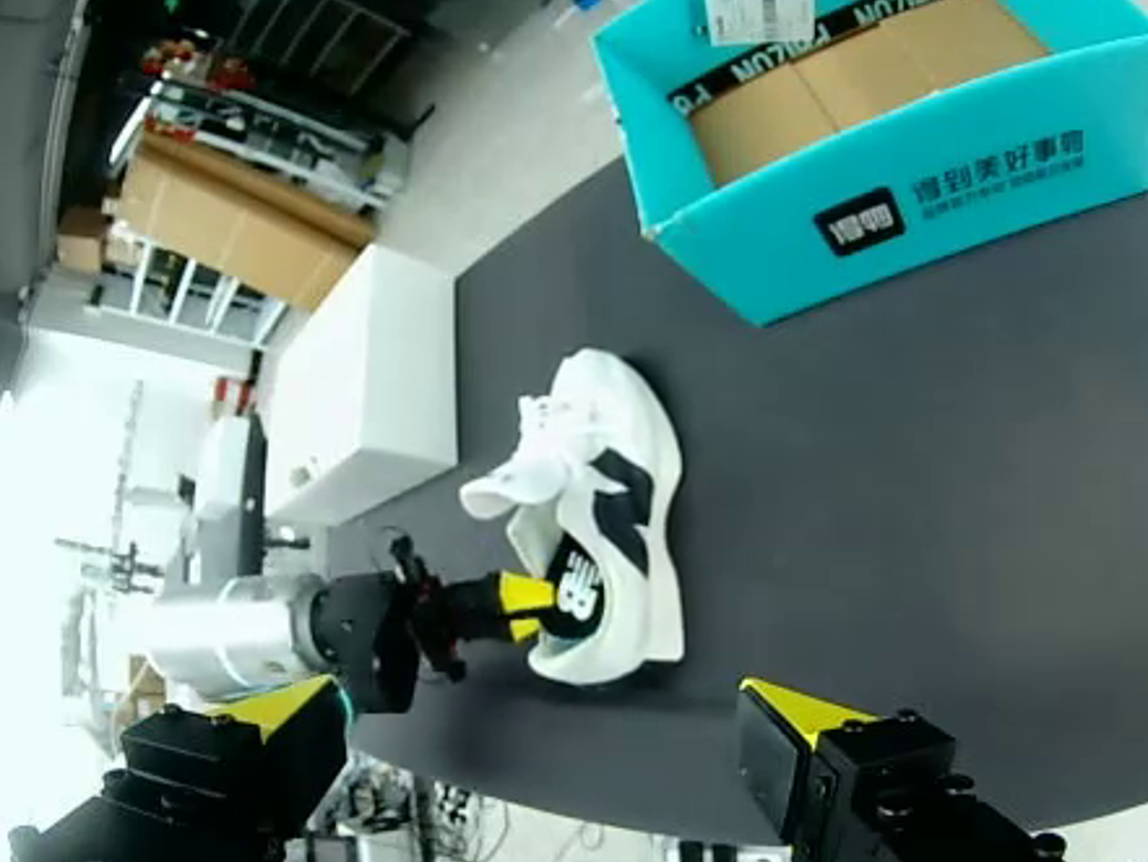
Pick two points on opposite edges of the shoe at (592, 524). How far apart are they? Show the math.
True span ≈ 23.4 cm
Endpoints: (539, 399), (650, 660)
Apparent span = √((650 − 539)² + (660 − 399)²) = 284 px
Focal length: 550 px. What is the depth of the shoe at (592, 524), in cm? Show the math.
Depth = focal length × true span ÷ apparent span = 550 × 23.4 ÷ 284 = 45.3 cm
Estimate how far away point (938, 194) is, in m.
0.240
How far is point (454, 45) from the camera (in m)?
3.173
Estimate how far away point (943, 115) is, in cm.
18.2
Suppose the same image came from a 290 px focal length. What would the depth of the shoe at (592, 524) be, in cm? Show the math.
Depth = focal length × true span ÷ apparent span = 290 × 23.4 ÷ 284 = 23.9 cm
